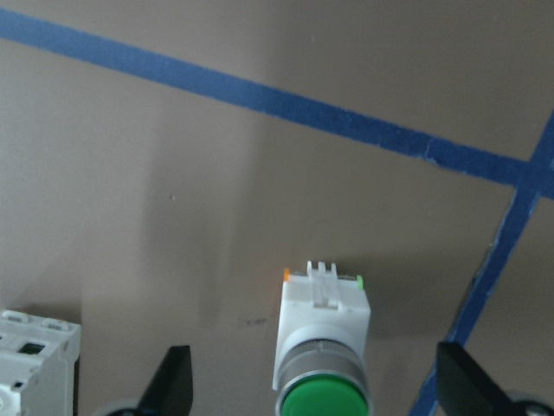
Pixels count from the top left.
### quick q: the spot at 213,27 under 10 inches from the cam?
yes

### Camera-to-button at pixel 322,342 range? No need to be exact.
The camera depth at the button at pixel 322,342 is 5 inches.

### The spot at 470,391 vs the white circuit breaker at pixel 35,364: is the first one nearer the camera?
yes

### Work out how far the spot at 530,293 is from the camera's viewpoint. No need to be exact.
The spot at 530,293 lies at roughly 6 inches from the camera.

### distance from the white circuit breaker at pixel 35,364 to the button at pixel 322,342? No need to be exact.
The white circuit breaker at pixel 35,364 and the button at pixel 322,342 are 4 inches apart.

